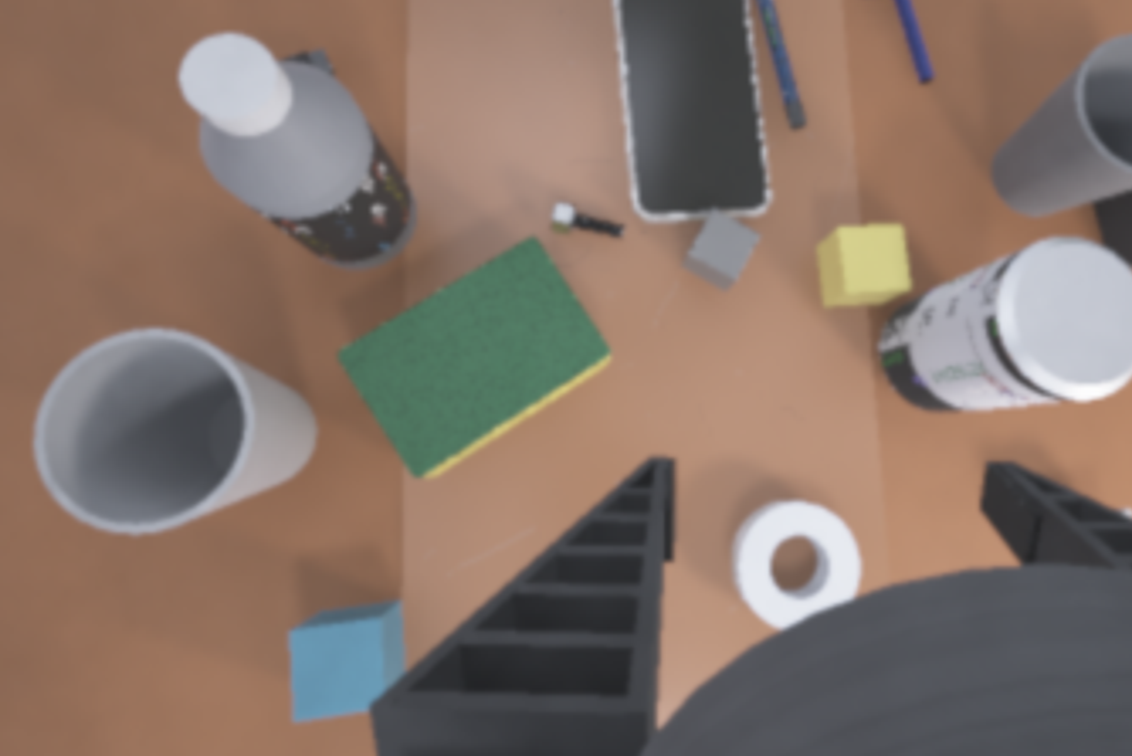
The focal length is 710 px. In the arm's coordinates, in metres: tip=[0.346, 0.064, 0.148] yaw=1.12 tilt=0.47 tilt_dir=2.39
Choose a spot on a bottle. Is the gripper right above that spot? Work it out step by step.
Bottle: at (299, 150)
Going straight down, the gripper lands at: (686, 463)
Error right in the image: about -0.161 m
Error up in the image: about 0.115 m
Image right, in the arm's axes = (cos(yaw), sin(yaw)) = (cos(1.12), sin(1.12)) = (0.436, 0.900)
Image up, in the arm's axes = (-sin(yaw), cos(yaw)) = (-0.900, 0.436)
Move = error right * image right + error up * image up = -0.161 * (0.436, 0.900) + 0.115 * (-0.900, 0.436) = (-0.174, -0.095) m
New position = tip + move = (0.346, 0.064) + (-0.174, -0.095) = (0.172, -0.031) m
Length of the move = sqrt((-0.174)^2 + (-0.095)^2) = 0.198 m
Lined up (within 0.02 m)? 0.198 >= 0.02, so no
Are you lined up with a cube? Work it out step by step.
Cube: at (720, 249)
Going straight down, the gripper lands at: (686, 463)
Error right in the image: about 0.013 m
Error up in the image: about 0.109 m
Image right, in the arm's axes = (cos(yaw), sin(yaw)) = (cos(1.12), sin(1.12)) = (0.436, 0.900)
Image up, in the arm's axes = (-sin(yaw), cos(yaw)) = (-0.900, 0.436)
Move = error right * image right + error up * image up = 0.013 * (0.436, 0.900) + 0.109 * (-0.900, 0.436) = (-0.092, 0.059) m
New position = tip + move = (0.346, 0.064) + (-0.092, 0.059) = (0.254, 0.123) m
Length of the move = sqrt((-0.092)^2 + 0.059^2) = 0.109 m
Lined up (within 0.02 m)? 0.109 >= 0.02, so no
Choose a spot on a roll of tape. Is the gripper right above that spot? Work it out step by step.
Roll of tape: at (828, 561)
Going straight down, the gripper lands at: (686, 463)
Error right in the image: about 0.071 m
Error up in the image: about -0.047 m
Image right, in the arm's axes = (cos(yaw), sin(yaw)) = (cos(1.12), sin(1.12)) = (0.436, 0.900)
Image up, in the arm's axes = (-sin(yaw), cos(yaw)) = (-0.900, 0.436)
Move = error right * image right + error up * image up = 0.071 * (0.436, 0.900) + (-0.047) * (-0.900, 0.436) = (0.073, 0.043) m
New position = tip + move = (0.346, 0.064) + (0.073, 0.043) = (0.419, 0.107) m
Length of the move = sqrt(0.073^2 + 0.043^2) = 0.085 m
Lined up (within 0.02 m)? 0.085 >= 0.02, so no
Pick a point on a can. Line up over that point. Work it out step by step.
Can: at (1021, 330)
Going straight down, the gripper lands at: (686, 463)
Error right in the image: about 0.114 m
Error up in the image: about 0.055 m
Image right, in the arm's axes = (cos(yaw), sin(yaw)) = (cos(1.12), sin(1.12)) = (0.436, 0.900)
Image up, in the arm's axes = (-sin(yaw), cos(yaw)) = (-0.900, 0.436)
Move = error right * image right + error up * image up = 0.114 * (0.436, 0.900) + 0.055 * (-0.900, 0.436) = (0.000, 0.127) m
New position = tip + move = (0.346, 0.064) + (0.000, 0.127) = (0.346, 0.191) m
Length of the move = sqrt(0.000^2 + 0.127^2) = 0.127 m
Already lined up (within 0.02 m)? 0.127 >= 0.02, so no
